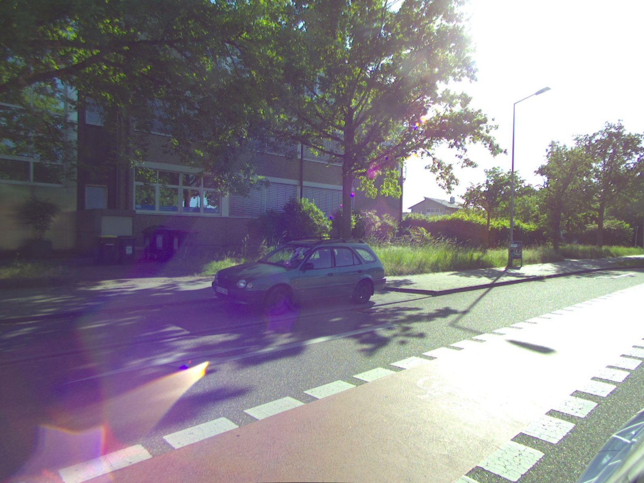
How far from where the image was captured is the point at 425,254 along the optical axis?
17546 millimetres

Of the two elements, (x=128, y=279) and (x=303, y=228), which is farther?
(x=303, y=228)

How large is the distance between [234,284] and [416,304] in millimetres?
4234

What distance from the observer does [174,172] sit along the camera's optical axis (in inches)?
828

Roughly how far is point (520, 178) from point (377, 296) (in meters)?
18.0

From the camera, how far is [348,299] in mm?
9652

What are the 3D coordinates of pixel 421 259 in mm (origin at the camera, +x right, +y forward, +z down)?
(4048, 16548, 702)

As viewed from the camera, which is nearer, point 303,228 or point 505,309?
point 505,309

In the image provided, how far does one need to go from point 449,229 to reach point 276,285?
930 inches

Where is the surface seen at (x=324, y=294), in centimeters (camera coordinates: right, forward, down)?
(4, 853, 109)

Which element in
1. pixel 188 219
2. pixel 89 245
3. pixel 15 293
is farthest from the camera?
pixel 188 219

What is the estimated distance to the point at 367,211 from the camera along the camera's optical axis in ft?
97.5

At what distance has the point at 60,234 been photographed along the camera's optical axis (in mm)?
16272

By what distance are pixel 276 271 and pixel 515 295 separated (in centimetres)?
691

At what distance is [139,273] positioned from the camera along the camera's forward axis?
11553 mm

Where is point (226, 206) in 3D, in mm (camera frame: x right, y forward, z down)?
(-5287, 21862, -1874)

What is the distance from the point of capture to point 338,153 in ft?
55.5

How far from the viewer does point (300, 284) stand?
8.06 metres

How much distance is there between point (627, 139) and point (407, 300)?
38.1 meters

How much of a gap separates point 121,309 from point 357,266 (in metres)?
4.97

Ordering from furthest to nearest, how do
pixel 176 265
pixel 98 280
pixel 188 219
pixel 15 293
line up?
pixel 188 219, pixel 176 265, pixel 98 280, pixel 15 293

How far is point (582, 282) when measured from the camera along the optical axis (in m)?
14.4

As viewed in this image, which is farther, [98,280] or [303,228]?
[303,228]
